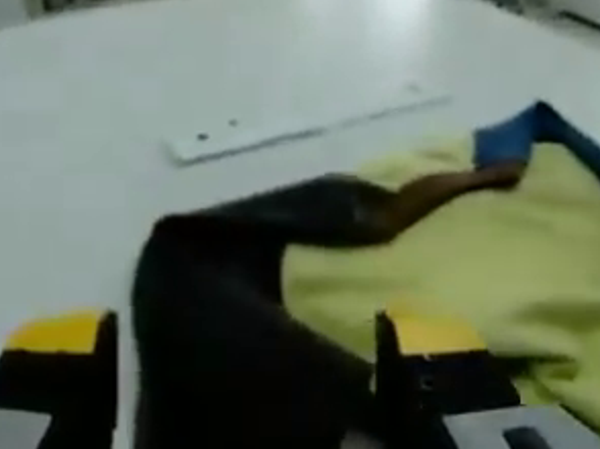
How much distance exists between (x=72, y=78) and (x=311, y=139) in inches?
12.05

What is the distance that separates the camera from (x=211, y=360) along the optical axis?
0.566 feet

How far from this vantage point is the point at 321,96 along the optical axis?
0.414 m

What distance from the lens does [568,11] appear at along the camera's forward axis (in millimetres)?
3617

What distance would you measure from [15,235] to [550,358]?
1.039ft

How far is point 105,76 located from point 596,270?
515 millimetres

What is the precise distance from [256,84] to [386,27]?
299 mm

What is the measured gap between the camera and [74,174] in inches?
12.00

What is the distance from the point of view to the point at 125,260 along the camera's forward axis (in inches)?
9.66

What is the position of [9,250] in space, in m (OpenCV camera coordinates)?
(-0.186, 0.026, 0.238)

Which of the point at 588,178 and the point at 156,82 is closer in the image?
the point at 588,178

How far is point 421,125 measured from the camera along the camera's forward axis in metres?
0.381

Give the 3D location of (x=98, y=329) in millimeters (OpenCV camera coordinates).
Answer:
(-48, 28, 97)

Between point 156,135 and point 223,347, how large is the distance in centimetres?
23.6

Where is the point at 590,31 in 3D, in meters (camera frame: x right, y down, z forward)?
(3.097, -1.735, 3.426)

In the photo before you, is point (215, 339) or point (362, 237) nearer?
point (215, 339)

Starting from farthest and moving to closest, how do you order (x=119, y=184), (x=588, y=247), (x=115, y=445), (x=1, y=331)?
(x=119, y=184) > (x=588, y=247) > (x=1, y=331) > (x=115, y=445)

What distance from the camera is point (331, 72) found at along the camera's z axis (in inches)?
18.30

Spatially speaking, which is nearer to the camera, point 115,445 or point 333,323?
point 115,445

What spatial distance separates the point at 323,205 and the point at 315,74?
247 mm

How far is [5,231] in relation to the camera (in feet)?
0.817

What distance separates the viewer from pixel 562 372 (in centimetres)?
16.7

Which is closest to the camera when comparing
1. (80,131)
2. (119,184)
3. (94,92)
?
(119,184)
